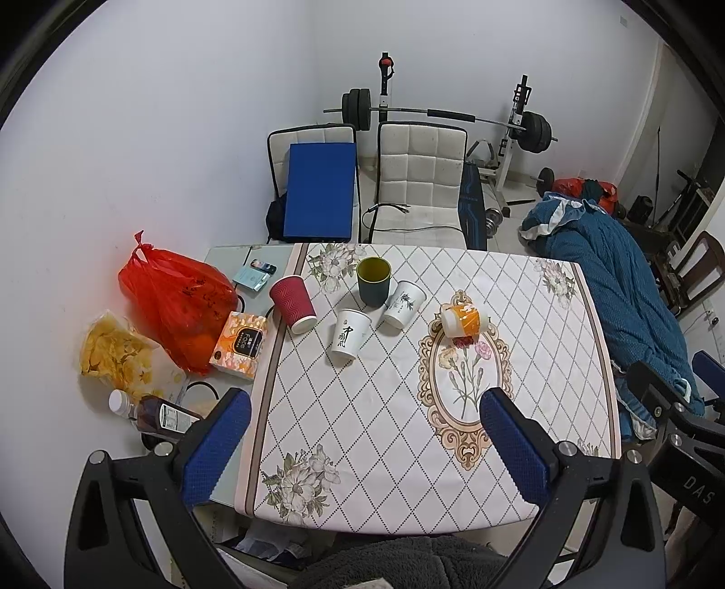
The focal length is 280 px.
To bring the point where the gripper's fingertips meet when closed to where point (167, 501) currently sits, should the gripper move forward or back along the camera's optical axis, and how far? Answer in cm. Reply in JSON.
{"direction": "back", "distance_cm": 8.3}

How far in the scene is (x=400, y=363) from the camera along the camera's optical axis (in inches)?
22.67

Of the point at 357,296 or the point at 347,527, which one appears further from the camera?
the point at 357,296

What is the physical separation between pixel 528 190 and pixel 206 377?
2.837m

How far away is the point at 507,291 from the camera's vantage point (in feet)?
2.176

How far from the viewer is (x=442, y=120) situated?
5.975 feet

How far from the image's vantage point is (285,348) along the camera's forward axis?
0.601 metres

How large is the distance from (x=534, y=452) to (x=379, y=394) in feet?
1.606

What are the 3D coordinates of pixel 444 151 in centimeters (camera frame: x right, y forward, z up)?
(36.5, 108.5, 70.9)

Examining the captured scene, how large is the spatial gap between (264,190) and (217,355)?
2.918ft

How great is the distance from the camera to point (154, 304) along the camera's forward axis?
458 mm

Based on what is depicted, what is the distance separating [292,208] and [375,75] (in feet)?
4.810

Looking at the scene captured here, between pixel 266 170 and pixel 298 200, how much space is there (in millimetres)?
240

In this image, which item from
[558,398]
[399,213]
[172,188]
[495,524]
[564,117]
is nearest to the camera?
[495,524]

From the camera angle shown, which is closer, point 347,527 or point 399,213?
point 347,527

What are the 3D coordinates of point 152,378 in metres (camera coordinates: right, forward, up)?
(-0.440, 0.439, -0.149)

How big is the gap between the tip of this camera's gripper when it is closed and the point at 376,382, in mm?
443

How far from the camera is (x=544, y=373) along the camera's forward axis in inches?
21.21

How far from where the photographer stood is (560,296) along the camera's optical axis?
2.134ft

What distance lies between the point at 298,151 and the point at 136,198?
2.632ft

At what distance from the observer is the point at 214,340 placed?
564 mm

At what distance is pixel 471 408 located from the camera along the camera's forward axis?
51.4cm

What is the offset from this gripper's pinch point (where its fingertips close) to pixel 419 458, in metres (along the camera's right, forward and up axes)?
(0.105, 0.337, -0.256)

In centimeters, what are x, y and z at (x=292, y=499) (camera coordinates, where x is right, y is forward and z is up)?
(-13.8, 42.6, -37.0)

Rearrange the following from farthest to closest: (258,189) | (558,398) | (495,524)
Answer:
(258,189)
(558,398)
(495,524)

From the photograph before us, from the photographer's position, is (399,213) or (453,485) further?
(399,213)

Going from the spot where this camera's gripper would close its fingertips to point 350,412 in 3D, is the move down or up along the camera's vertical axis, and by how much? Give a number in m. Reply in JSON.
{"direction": "down", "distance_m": 0.175}
